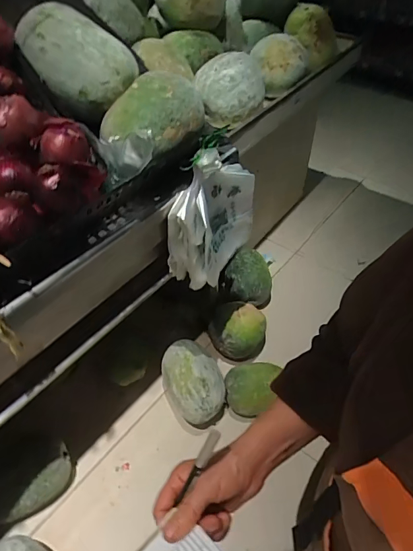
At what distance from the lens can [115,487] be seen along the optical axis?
1.338m

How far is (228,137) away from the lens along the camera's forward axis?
1.201m

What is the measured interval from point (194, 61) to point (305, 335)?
58.36 inches

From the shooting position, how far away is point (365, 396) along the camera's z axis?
29.3 centimetres

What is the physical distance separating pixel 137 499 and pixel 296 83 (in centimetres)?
160.2

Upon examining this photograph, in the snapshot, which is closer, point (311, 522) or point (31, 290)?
point (311, 522)

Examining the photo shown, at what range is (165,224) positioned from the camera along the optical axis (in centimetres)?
103.1

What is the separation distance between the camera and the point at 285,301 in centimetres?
218.0

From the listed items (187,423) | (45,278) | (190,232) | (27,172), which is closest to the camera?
(27,172)

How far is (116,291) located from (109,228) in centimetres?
24.2

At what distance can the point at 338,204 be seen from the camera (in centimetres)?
265.0

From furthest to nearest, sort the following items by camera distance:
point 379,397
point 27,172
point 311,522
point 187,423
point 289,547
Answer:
point 187,423 → point 289,547 → point 27,172 → point 311,522 → point 379,397

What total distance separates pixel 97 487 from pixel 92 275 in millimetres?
803

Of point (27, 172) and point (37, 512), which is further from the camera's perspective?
point (37, 512)

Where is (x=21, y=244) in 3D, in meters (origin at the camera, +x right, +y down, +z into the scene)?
(-0.329, -0.056, 0.717)

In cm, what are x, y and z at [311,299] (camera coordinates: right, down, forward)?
(58.2, 13.4, 224.6)

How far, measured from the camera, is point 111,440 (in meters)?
1.461

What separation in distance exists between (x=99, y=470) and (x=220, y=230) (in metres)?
0.904

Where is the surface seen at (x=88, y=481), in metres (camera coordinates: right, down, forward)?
(-0.391, 0.682, 1.333)

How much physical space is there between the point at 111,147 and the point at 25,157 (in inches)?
6.43

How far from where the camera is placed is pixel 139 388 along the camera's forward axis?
1572mm

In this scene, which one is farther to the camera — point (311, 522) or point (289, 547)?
point (289, 547)

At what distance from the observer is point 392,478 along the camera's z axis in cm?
26.3
